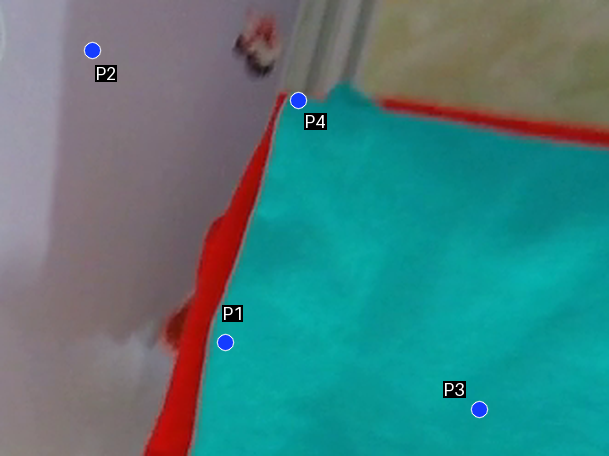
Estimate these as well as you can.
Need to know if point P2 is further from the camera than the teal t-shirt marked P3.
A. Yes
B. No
A. Yes
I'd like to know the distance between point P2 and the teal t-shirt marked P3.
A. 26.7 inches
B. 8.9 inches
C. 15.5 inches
B. 8.9 inches
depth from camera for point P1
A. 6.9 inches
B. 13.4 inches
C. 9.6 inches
C. 9.6 inches
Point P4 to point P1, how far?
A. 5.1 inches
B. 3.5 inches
B. 3.5 inches
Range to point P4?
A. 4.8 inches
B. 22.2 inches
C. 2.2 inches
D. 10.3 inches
D. 10.3 inches
